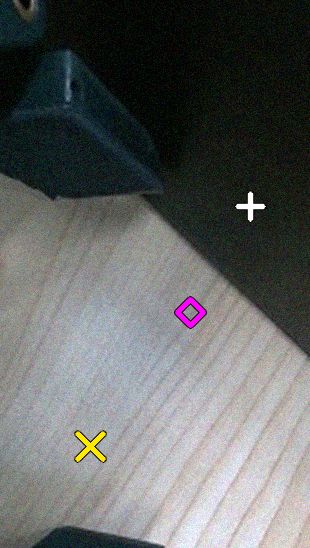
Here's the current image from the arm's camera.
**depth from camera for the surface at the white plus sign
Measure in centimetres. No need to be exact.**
9 centimetres

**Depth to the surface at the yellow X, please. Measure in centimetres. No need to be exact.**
10 centimetres

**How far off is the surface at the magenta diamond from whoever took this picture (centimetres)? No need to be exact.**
12 centimetres

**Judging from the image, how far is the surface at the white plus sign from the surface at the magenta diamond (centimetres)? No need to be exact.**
4 centimetres

